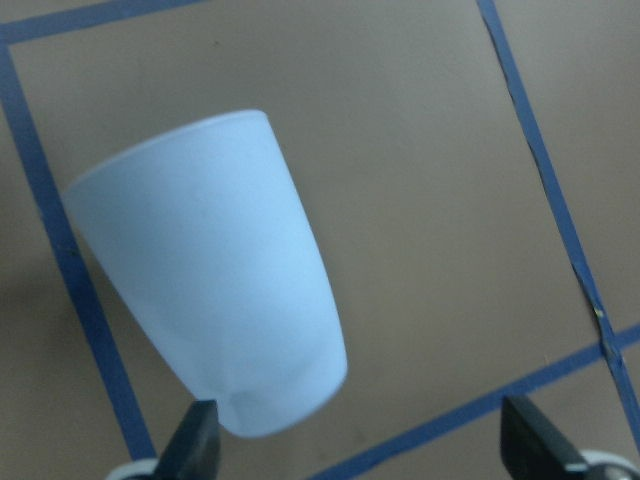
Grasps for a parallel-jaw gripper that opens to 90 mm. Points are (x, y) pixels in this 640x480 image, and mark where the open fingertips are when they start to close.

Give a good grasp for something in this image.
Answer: [[119, 326], [322, 216]]

